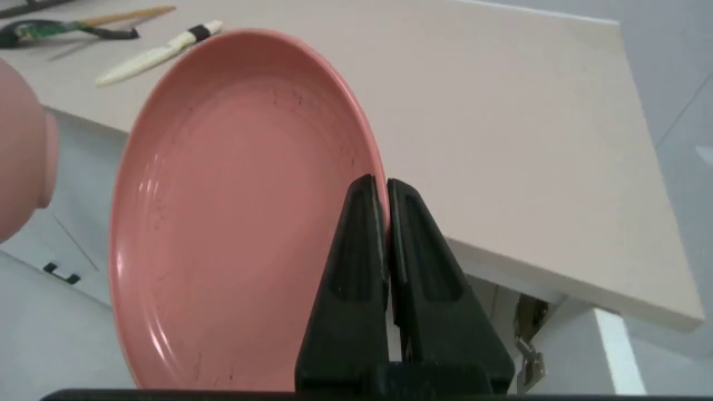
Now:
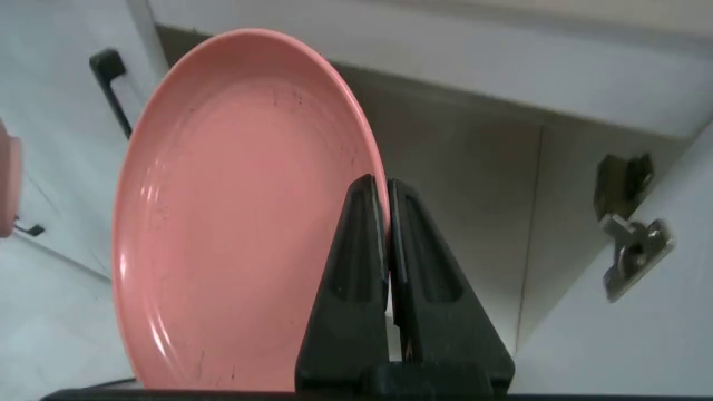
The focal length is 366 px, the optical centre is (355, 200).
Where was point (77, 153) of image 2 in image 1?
hidden
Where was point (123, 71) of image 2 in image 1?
hidden
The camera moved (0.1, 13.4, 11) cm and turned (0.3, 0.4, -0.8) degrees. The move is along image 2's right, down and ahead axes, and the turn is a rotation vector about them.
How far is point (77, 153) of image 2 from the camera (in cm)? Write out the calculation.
Match in image 1: hidden, so can't triangulate
Depth: about 40.9 cm
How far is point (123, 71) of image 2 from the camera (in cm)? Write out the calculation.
Match in image 1: hidden, so can't triangulate
Depth: about 29.4 cm
